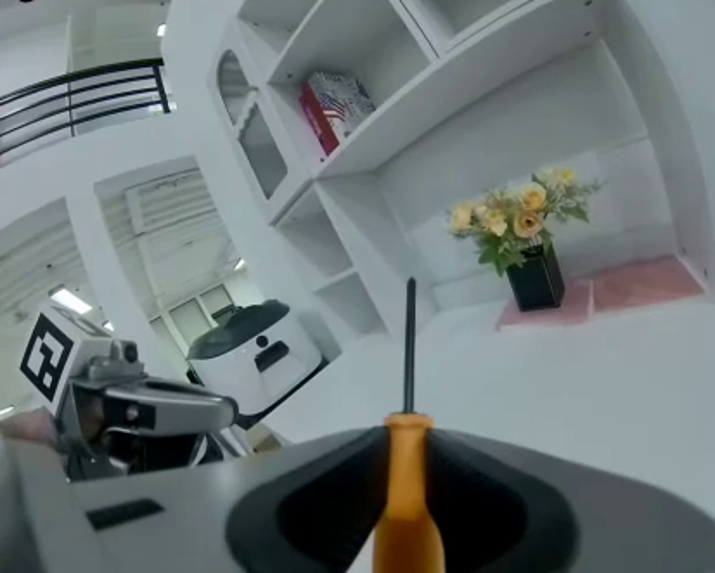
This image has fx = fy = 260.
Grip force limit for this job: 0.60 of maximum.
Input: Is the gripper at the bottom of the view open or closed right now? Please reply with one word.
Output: Closed
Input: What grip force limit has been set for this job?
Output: 0.60 of maximum
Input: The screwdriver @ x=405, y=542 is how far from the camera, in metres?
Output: 0.085 m
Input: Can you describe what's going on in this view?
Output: A gripper in the foreground holds a tool with an orange handle and a thin dark shaft, pointing up in the image. Behind it is a white shelving unit with a book-like item and a dark pot of yellow and peach flowers. On the left are another gripper-like device with a black-and-white marker, a white appliance with a dark lid, and a black railing higher up.
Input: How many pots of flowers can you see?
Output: Just one
